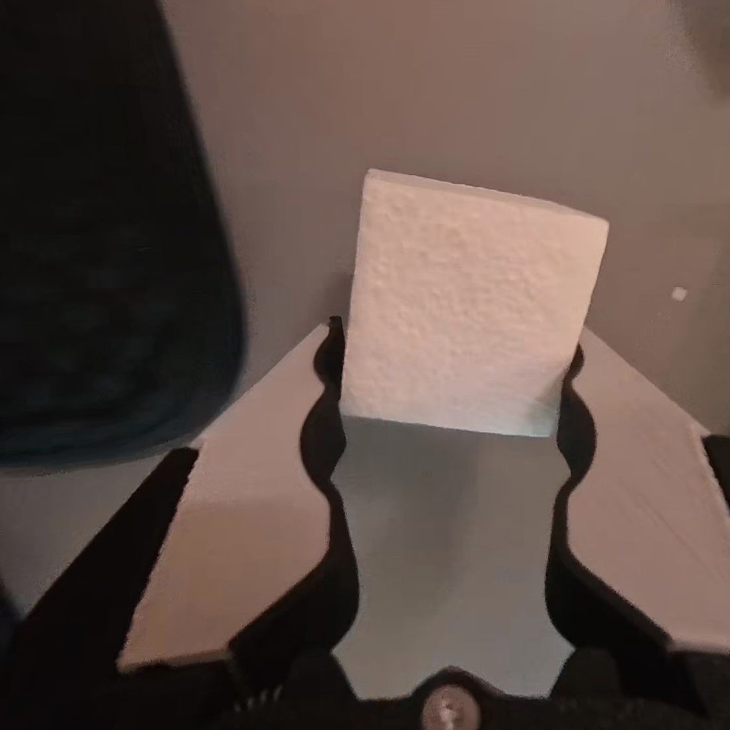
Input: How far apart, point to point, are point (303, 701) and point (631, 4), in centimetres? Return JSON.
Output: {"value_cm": 19.9}
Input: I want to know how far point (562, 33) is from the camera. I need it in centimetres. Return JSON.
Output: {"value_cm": 16.0}
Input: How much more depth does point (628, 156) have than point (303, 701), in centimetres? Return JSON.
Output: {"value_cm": 11.2}
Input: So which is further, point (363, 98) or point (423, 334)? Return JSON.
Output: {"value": "point (363, 98)"}
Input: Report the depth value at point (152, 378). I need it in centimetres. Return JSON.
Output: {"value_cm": 18.8}
